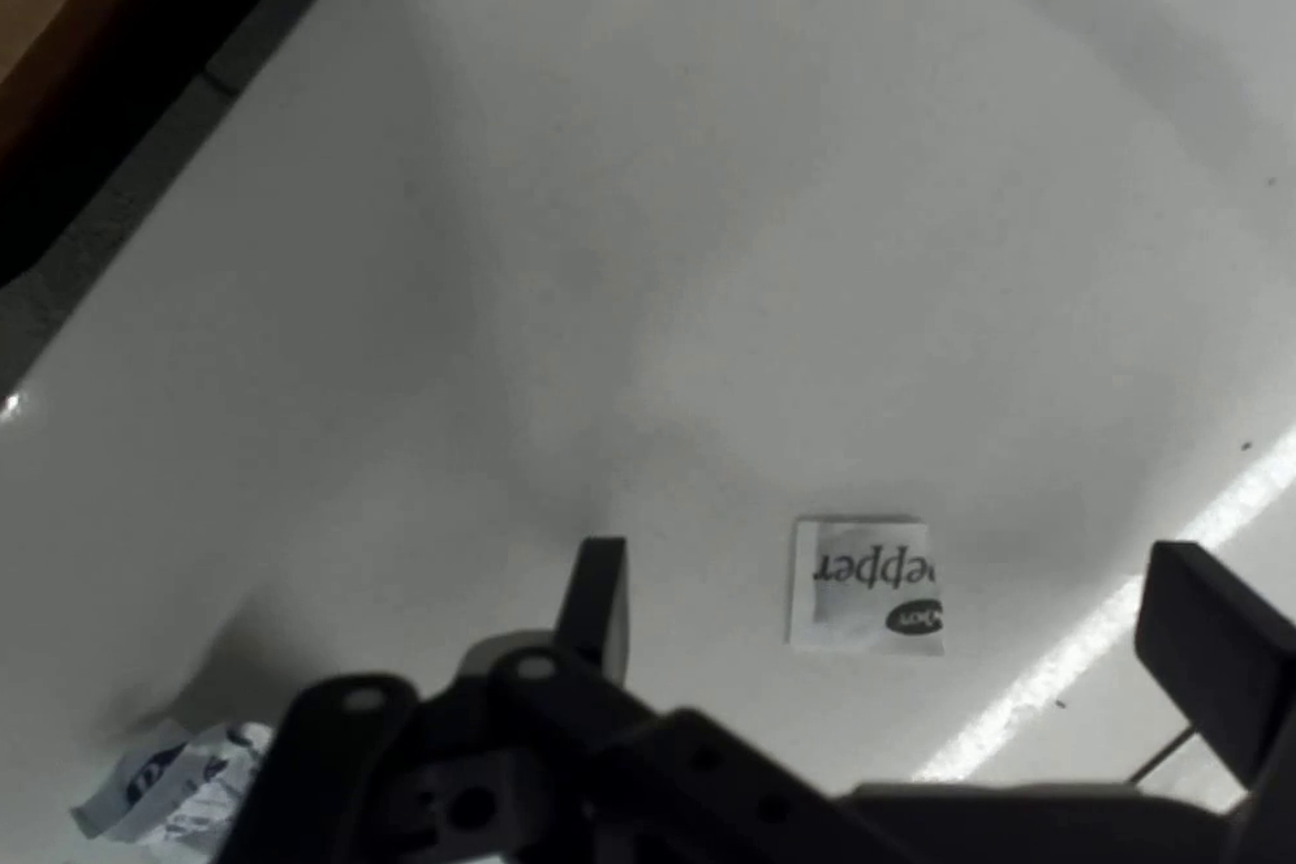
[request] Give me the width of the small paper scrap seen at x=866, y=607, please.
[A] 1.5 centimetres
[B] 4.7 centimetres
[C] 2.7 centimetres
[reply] [C]
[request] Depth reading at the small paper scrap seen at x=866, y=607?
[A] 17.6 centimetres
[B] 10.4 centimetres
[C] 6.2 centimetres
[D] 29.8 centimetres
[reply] [A]
